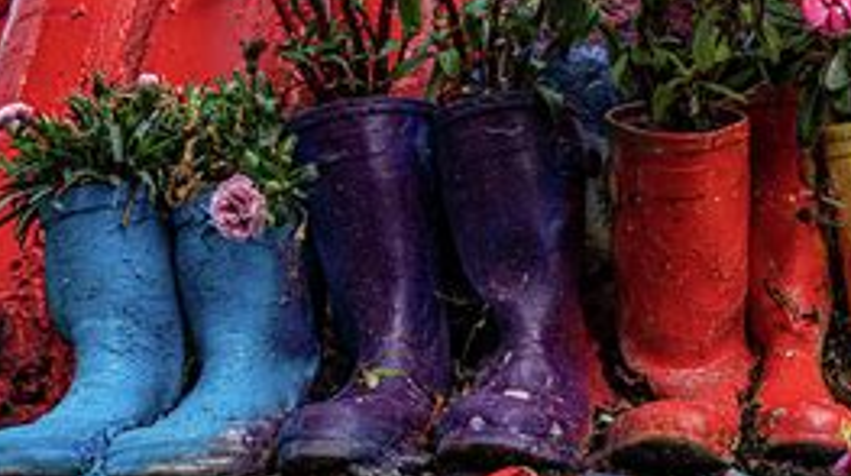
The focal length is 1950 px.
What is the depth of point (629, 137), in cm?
143.3
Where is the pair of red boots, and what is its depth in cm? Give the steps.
Position in the image: (723, 293)
Opposite edges: (710, 134), (732, 458)
Size in pixels = √((732 − 710)² + (458 − 134)²) = 325 px
Real size ≈ 23.9 cm
Depth = focal length × real size / size in pixels = 1950 × 23.9 / 325 = 143.4 cm
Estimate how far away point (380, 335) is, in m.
1.476
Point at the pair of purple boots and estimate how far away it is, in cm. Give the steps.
Position in the image: (402, 283)
Opposite edges: (431, 105), (454, 464)
Size in pixels = √((454 − 431)² + (464 − 105)²) = 360 px
Real size ≈ 27.4 cm
Depth = focal length × real size / size in pixels = 1950 × 27.4 / 360 = 148.4 cm
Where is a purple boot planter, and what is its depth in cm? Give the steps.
Position in the image: (373, 283)
Opposite edges: (373, 464), (376, 98)
Size in pixels = √((376 − 373)² + (464 − 98)²) = 366 px
Real size ≈ 28.0 cm
Depth = focal length × real size / size in pixels = 1950 × 28.0 / 366 = 149.2 cm
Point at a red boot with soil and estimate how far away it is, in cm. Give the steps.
Position in the image: (787, 293)
Opposite edges: (771, 89), (804, 454)
Size in pixels = √((804 − 771)² + (454 − 89)²) = 366 px
Real size ≈ 27.8 cm
Depth = focal length × real size / size in pixels = 1950 × 27.8 / 366 = 148.1 cm
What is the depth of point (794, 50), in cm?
148.6
